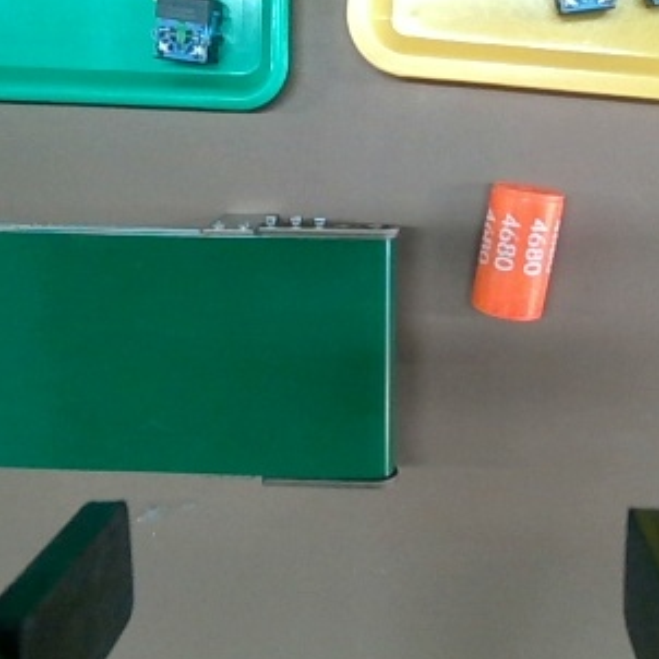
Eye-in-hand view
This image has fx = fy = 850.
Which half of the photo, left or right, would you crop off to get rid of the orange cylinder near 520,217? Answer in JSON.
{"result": "right"}
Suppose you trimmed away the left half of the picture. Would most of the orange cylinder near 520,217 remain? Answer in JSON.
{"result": "yes"}
